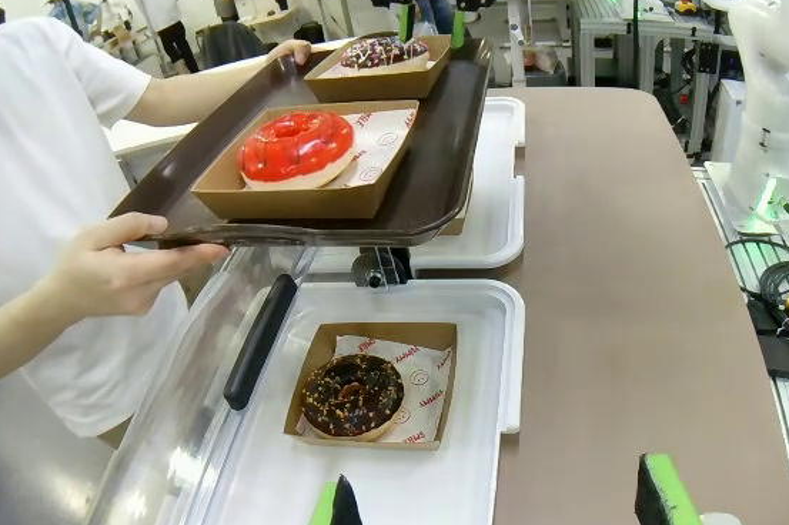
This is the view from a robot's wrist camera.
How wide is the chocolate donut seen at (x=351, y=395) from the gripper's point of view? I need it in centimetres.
9 centimetres
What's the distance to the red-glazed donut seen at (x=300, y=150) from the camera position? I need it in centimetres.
34 centimetres
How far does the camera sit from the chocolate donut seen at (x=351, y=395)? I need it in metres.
0.45 metres
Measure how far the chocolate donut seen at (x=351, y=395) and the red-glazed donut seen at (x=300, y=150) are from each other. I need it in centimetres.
22 centimetres
